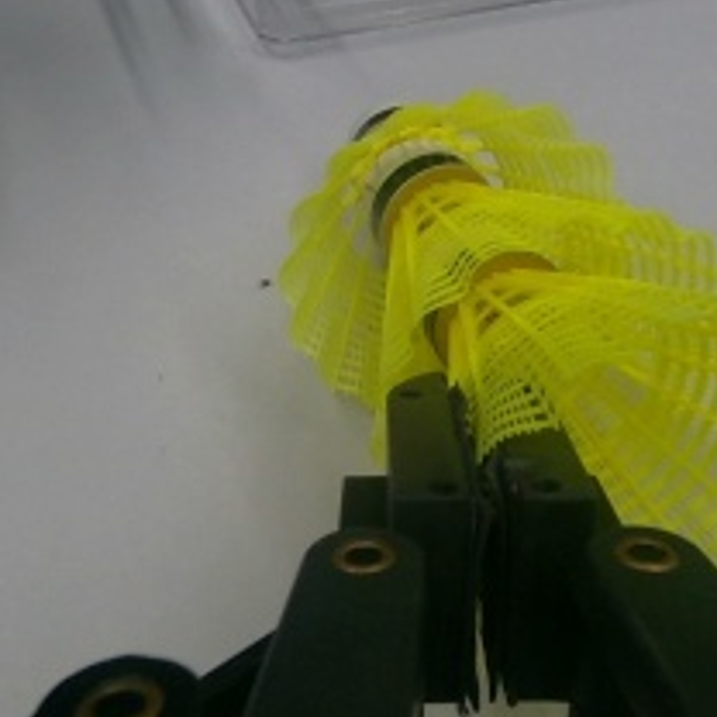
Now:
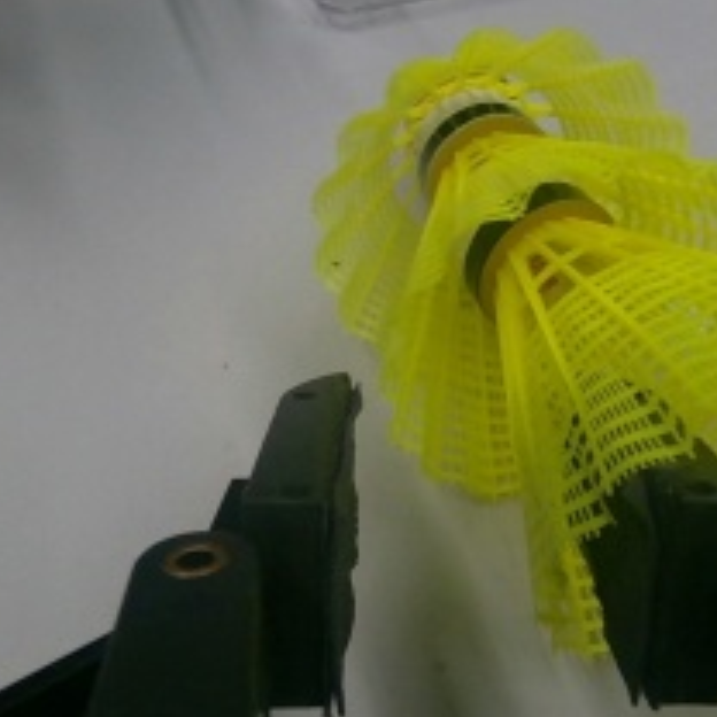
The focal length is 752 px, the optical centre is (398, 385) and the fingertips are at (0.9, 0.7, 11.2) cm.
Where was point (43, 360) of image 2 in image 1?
out of view
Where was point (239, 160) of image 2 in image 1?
[178, 183]
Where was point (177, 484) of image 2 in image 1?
[118, 489]
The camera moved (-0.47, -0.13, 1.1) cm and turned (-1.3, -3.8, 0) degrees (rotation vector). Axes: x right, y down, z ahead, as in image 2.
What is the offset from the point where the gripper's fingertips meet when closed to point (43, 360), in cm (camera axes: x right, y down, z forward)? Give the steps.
Match in image 1: out of view, so can't triangulate
Depth by eye ≈ 15.3 cm
Right of the camera = (x − centre x) × depth / focal length = (43 − 398) × 15.3 / 752 = -7.2 cm
Down from the camera = (y − centre y) × depth / focal length = (360 − 385) × 15.3 / 752 = -0.5 cm
From the fingertips = (right, down, depth) − fingertips = (-7.2, -0.5, 15.3) − (0.9, 0.7, 11.2) = (-8.1, -1.2, 4.1) cm
Between the fingers? no
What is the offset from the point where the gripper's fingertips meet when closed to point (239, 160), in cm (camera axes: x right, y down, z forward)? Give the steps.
Match in image 1: (178, 183)
Lens distortion: small
With the camera's turn undone = (178, 183) rotated by (1.3, 3.8, 0) degrees = (230, 168)
Parallax in x = 230 − 239 = -9 px, too small to triangulate
Depth by eye ≈ 19.1 cm
Right of the camera = (x − centre x) × depth / focal length = (239 − 398) × 19.1 / 752 = -4.0 cm
Down from the camera = (y − centre y) × depth / focal length = (160 − 385) × 19.1 / 752 = -5.7 cm
From the fingertips = (right, down, depth) − fingertips = (-4.0, -5.7, 19.1) − (0.9, 0.7, 11.2) = (-4.9, -6.4, 7.9) cm
Between the fingers? no
